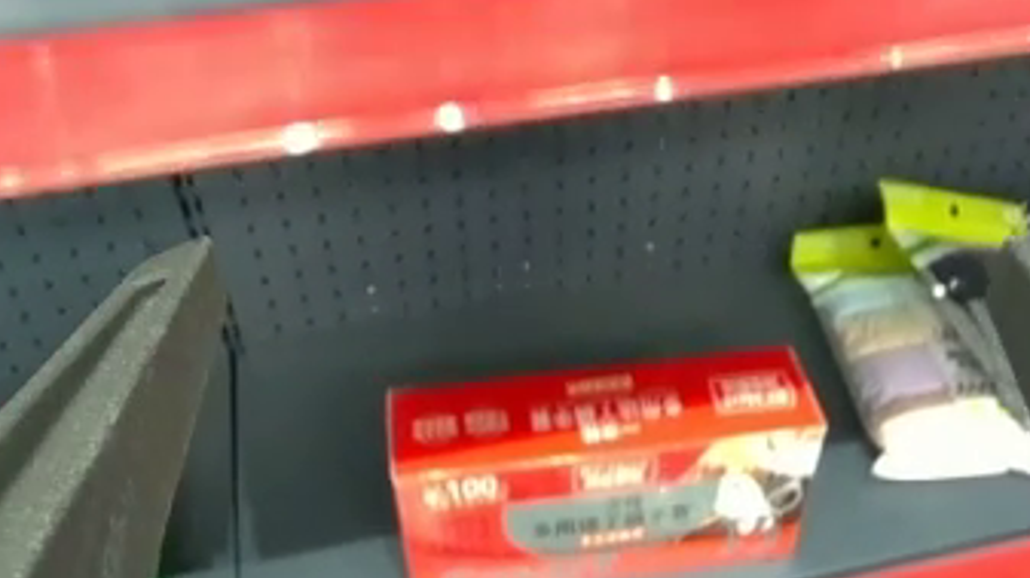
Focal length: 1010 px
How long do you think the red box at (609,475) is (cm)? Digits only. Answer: 23.5
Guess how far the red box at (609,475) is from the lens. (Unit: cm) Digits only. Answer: 55.0
